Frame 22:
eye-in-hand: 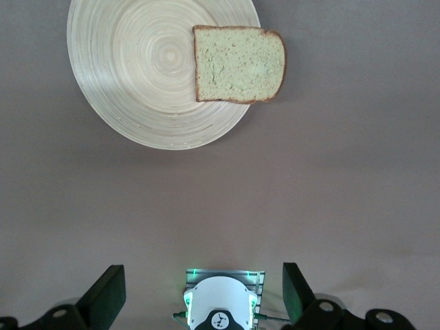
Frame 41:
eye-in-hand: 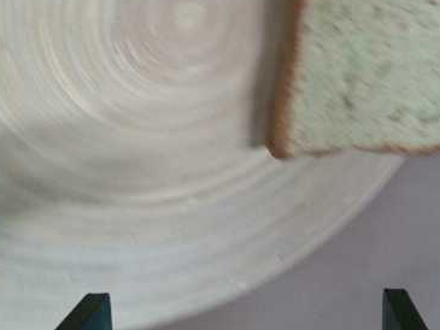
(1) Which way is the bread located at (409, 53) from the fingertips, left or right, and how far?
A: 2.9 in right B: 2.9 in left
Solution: A
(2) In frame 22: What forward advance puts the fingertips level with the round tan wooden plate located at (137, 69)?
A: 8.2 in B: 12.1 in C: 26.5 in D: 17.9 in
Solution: B
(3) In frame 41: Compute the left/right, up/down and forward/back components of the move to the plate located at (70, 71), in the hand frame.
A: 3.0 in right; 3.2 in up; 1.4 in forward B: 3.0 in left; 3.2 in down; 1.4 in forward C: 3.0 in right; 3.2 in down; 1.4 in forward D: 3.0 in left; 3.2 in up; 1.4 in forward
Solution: D
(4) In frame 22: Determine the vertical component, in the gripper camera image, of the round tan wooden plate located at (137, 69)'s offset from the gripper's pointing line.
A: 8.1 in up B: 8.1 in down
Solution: A
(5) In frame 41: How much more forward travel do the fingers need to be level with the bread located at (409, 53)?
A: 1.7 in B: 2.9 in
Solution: B
